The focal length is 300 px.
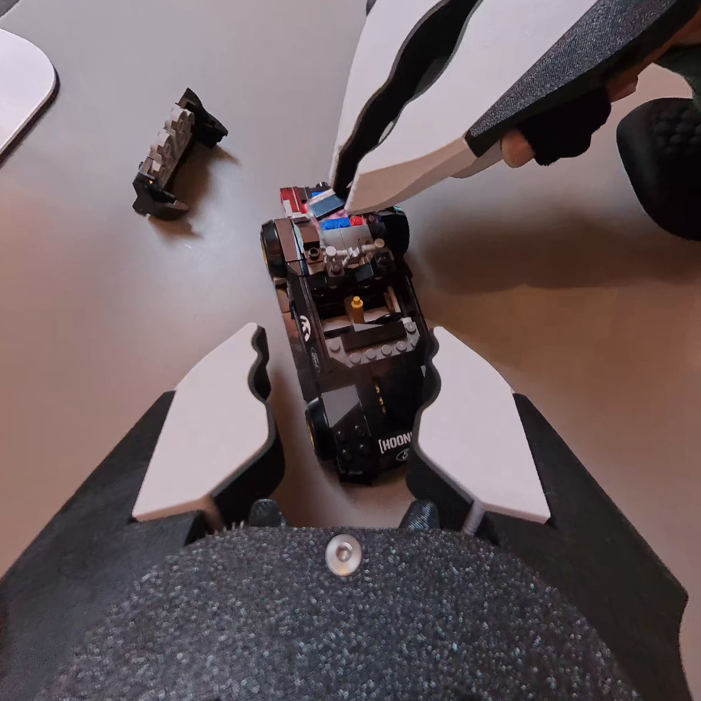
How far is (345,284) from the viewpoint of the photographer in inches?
5.91

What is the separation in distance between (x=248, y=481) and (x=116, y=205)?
179 mm

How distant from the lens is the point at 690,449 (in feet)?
0.652

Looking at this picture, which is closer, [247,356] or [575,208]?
[247,356]

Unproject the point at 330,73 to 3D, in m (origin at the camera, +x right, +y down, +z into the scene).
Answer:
(-0.015, -0.197, 0.211)

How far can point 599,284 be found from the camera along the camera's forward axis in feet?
0.709

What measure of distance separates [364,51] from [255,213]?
9.7 centimetres

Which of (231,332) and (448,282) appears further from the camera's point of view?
(448,282)

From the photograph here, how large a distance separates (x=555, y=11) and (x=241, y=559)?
14.3 centimetres

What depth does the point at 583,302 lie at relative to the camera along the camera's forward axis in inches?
8.25

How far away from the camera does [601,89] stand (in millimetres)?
88

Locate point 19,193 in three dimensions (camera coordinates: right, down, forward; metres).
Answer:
(-0.172, -0.081, 0.154)

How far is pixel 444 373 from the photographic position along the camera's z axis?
0.315ft

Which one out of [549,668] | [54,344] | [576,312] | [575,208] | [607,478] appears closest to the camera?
[549,668]

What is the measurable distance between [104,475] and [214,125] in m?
0.189

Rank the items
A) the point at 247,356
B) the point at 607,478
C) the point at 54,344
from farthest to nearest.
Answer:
the point at 607,478 → the point at 54,344 → the point at 247,356

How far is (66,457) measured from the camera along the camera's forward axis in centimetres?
13.3

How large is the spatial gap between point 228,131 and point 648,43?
0.197m

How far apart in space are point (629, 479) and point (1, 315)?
0.352m

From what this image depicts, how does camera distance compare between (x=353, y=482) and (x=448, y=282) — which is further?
(x=448, y=282)

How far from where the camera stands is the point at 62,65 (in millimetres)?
174

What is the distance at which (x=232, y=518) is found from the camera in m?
0.067

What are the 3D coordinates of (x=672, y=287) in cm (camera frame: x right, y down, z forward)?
(24.4, -4.8, 22.9)
